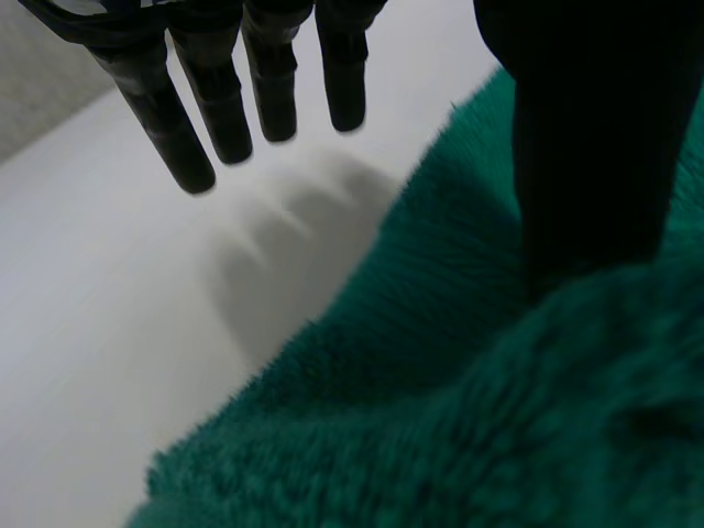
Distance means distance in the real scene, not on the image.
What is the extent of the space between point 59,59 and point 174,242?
15.30 inches

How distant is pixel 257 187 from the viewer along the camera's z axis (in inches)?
11.23

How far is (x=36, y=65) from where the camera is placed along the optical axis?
0.486 metres

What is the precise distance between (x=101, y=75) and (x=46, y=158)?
0.139 metres

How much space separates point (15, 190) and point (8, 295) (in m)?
0.200

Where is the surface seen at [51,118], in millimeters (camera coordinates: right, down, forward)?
(-363, -180, 515)

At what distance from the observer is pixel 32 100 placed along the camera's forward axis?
1.634 ft

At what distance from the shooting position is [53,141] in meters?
0.482

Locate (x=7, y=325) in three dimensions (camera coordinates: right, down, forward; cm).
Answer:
(-21.1, 3.5, 26.1)

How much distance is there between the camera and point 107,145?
41.8 centimetres

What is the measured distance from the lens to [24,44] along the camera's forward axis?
1.548 feet

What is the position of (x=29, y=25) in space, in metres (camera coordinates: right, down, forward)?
(-0.353, -0.264, 0.467)

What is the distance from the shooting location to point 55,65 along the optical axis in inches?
19.46

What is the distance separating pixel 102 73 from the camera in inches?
20.56

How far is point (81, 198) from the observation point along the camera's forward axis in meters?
0.358

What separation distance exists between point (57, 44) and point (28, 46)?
0.028 m
